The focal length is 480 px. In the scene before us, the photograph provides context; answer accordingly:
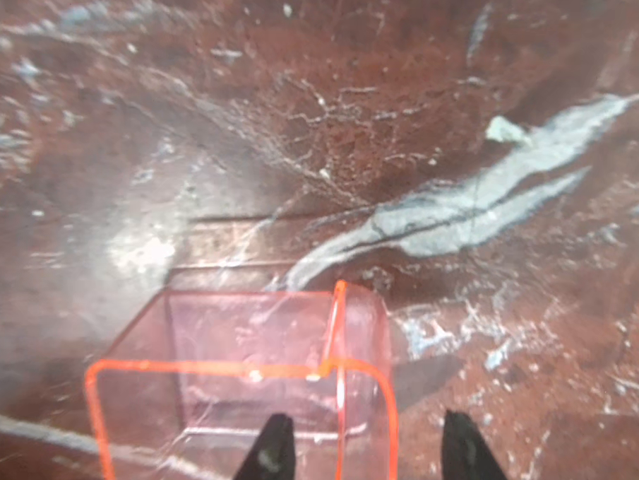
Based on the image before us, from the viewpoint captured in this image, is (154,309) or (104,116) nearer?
(104,116)

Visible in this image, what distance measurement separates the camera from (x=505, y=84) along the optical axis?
10.0cm

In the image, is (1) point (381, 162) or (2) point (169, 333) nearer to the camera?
(1) point (381, 162)

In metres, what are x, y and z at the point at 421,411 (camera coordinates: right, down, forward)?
(0.030, 0.044, 0.141)

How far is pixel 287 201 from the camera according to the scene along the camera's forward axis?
0.12 metres

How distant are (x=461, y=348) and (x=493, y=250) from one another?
2.8cm

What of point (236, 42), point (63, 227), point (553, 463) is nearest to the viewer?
point (236, 42)

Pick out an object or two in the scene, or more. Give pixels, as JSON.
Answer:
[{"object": "clear orange tray", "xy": [243, 408]}]

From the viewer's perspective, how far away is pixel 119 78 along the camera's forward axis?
106 millimetres

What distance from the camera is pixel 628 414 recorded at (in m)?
0.14

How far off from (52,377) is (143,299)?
0.116ft

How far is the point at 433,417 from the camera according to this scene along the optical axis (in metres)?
0.14

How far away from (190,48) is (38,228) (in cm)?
5.7

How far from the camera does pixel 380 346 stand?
0.13m

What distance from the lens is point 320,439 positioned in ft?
0.48

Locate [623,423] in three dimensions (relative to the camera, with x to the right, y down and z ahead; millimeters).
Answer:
(89, 49, 139)

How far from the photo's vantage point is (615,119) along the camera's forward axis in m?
0.10

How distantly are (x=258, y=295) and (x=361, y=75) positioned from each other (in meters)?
0.06
